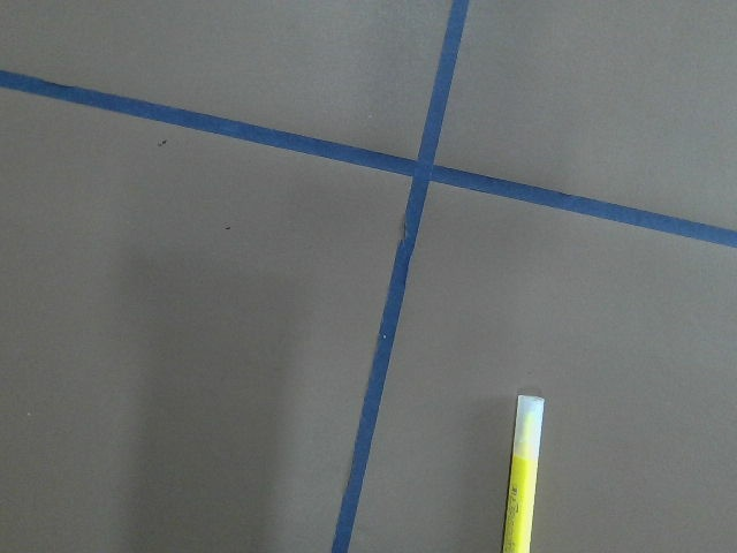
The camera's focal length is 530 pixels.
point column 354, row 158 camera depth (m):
0.328
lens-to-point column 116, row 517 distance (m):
0.328
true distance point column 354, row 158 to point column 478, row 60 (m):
0.097
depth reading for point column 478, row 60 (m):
0.328
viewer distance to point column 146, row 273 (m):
0.326
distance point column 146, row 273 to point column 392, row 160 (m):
0.166
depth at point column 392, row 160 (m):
0.328
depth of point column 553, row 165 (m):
0.329
